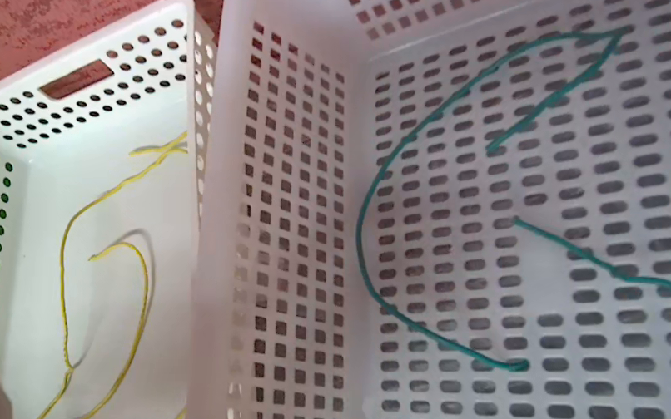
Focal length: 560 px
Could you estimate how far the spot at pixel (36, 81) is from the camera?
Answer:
40.4 cm or so.
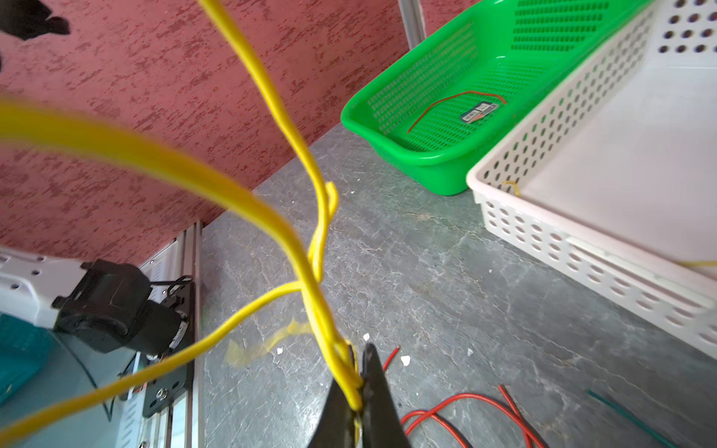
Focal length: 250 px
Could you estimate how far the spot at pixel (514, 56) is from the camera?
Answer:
46.4 cm or so.
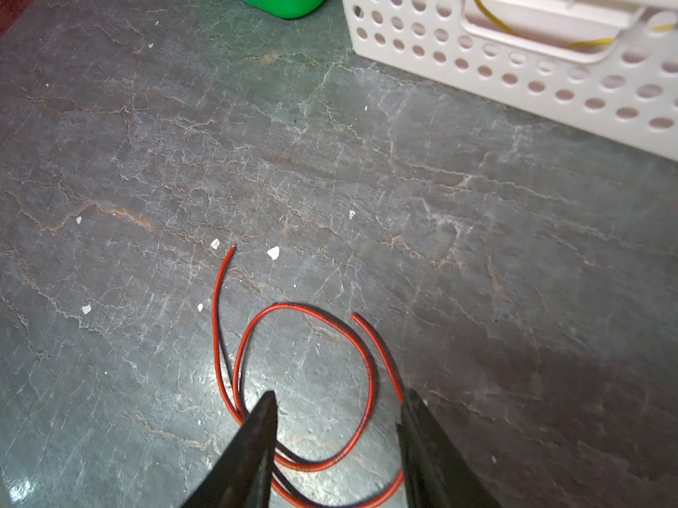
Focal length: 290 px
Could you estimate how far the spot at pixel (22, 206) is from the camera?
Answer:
26.8 cm or so.
